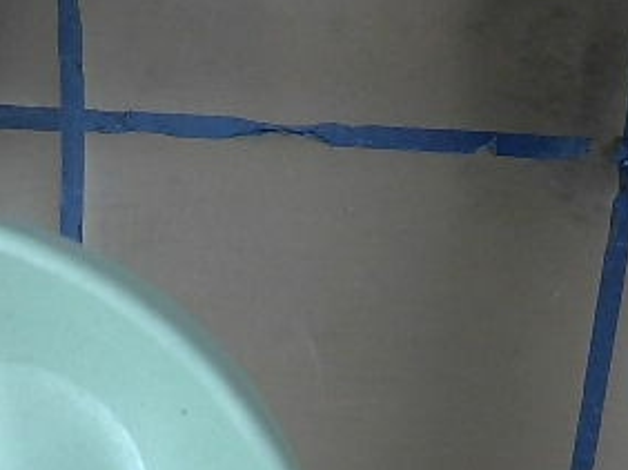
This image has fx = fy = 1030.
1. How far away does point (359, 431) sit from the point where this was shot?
18.6 inches
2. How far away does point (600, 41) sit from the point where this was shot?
16.9 inches
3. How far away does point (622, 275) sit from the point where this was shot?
17.8 inches
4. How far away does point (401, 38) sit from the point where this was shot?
16.9 inches
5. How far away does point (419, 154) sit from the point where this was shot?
17.4 inches
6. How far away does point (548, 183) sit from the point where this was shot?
17.5 inches
